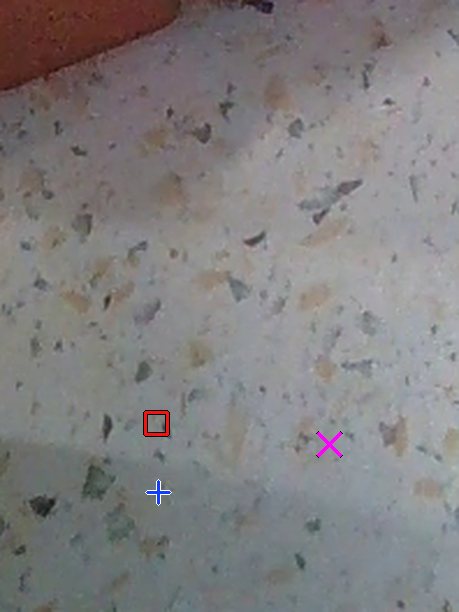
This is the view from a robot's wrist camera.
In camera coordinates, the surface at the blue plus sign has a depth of 9.2 centimeters.
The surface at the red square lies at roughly 9.3 centimeters from the camera.
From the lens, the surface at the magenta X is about 9.1 centimeters away.
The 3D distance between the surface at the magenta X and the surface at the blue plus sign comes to 1.7 centimeters.
